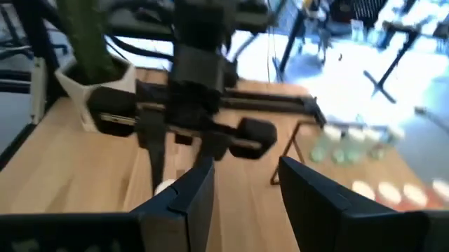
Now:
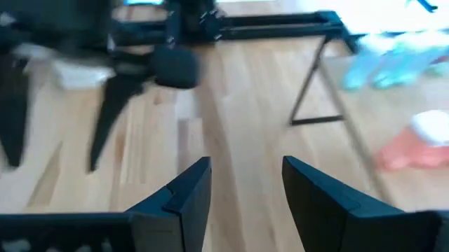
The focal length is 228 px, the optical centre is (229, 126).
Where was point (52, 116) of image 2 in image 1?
[68, 152]
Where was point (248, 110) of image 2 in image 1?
[237, 168]
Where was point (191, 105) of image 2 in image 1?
[190, 158]
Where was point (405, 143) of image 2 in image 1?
hidden
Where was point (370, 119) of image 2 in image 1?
hidden
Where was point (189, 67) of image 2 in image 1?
moved
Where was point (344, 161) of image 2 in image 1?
hidden
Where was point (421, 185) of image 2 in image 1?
hidden
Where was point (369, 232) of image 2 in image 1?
on the gripper
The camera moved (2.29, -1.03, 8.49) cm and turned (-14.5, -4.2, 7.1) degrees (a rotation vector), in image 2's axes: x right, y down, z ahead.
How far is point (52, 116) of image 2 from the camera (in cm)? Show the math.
In image 1: (68, 152)
Lens distortion: small
With the camera's turn undone = (68, 152) rotated by (14.5, 4.2, -7.1) degrees = (94, 112)
Disparity in x = 94 - 52 = 42 px
Pixels from centre = 94 - 229 = -135 px
Depth = (focal length * move right - pixels from centre * move ahead) / disparity = (228 * 2.29 - (-135) * 8.49) / 42 = (522.12 - (-1146.15)) / 42 = 1668.27 / 42 = 39.7 cm
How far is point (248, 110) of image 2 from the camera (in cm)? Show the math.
In image 1: (237, 168)
Lens distortion: small
With the camera's turn undone = (237, 168) rotated by (14.5, 4.2, -7.1) degrees = (255, 108)
Disparity in x = 255 - 248 = 7 px, too small to triangulate
Estimated depth: about 42.7 cm
